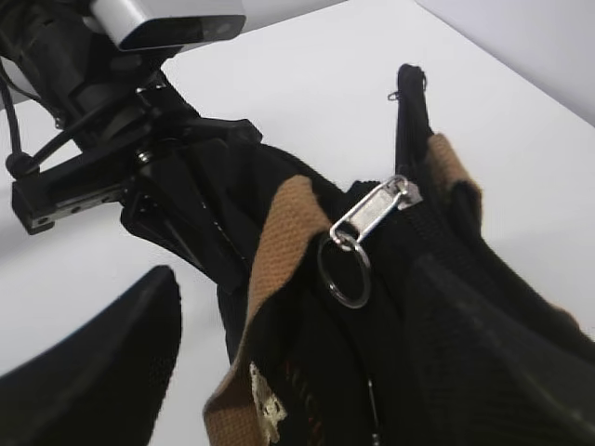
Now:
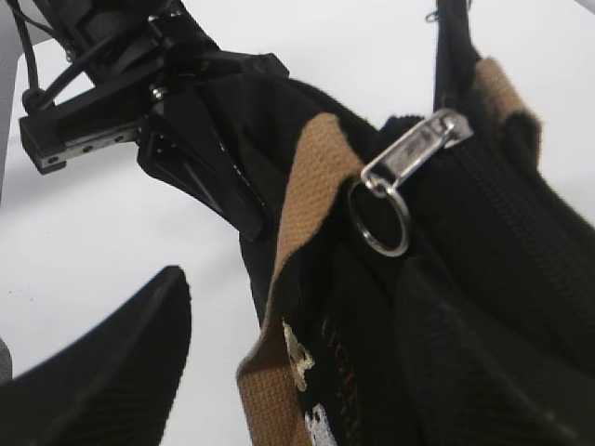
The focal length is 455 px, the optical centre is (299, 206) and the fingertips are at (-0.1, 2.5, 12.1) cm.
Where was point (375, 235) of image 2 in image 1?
[340, 288]
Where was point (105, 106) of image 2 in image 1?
[94, 169]
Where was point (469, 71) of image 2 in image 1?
[423, 144]
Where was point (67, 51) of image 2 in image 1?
[56, 118]
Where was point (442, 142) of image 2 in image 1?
[396, 204]
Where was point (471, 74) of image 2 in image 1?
[424, 147]
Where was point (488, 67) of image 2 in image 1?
[438, 141]
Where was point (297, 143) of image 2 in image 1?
[272, 199]
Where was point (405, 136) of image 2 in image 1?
[367, 198]
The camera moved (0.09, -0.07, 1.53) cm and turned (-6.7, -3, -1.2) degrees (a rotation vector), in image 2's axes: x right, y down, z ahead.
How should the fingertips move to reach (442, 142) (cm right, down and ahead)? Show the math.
Match in image 1: (396, 204)
Lens distortion: small, but the parallax is too slight for a reliable depth
Estimated depth ≈ 11.6 cm
Right of the camera = (x - centre x) · depth / focal length = (442 - 299) · 11.6 / 455 = 3.6 cm
Down from the camera = (y - centre y) · depth / focal length = (142 - 206) · 11.6 / 455 = -1.6 cm
From the fingertips = (right, down, depth) - fingertips = (3.6, -1.6, 11.6) - (-0.1, 2.5, 12.1) = (3.7, -4.1, -0.5) cm
Between the fingers? no
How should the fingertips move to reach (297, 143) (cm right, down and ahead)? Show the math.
Match in image 1: (272, 199)
Lens distortion: small
Without the rotation = (272, 199) rotated by (6.7, 3, 1.2) degrees = (296, 145)
Disparity in y = 145 - 143 = 2 px, too small to triangulate
Estimated depth ≈ 14.6 cm
Right of the camera = (x - centre x) · depth / focal length = (297 - 299) · 14.6 / 455 = -0.1 cm
Down from the camera = (y - centre y) · depth / focal length = (143 - 206) · 14.6 / 455 = -2.0 cm
From the fingertips = (right, down, depth) - fingertips = (-0.1, -2.0, 14.6) - (-0.1, 2.5, 12.1) = (0.0, -4.5, 2.5) cm
Between the fingers? no
